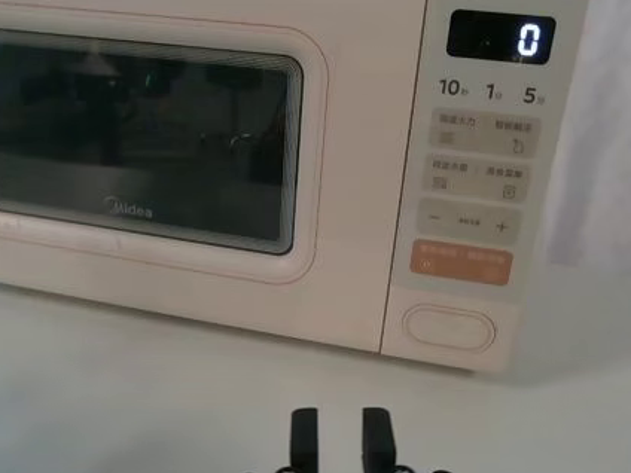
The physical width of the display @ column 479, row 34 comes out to 0.023 m.
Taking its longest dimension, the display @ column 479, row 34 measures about 0.053 m.
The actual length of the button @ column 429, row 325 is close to 0.057 m.
